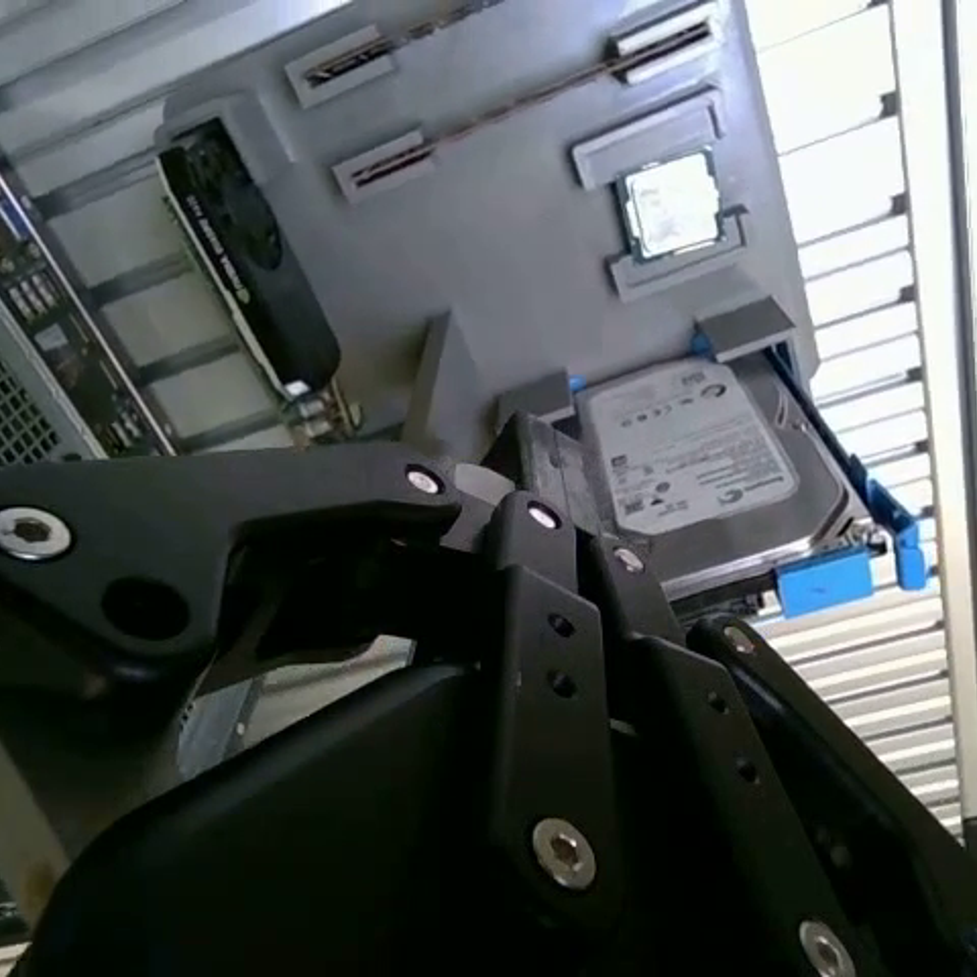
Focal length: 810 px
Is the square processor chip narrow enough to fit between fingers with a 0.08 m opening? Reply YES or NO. YES.
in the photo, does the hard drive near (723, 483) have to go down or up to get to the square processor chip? up
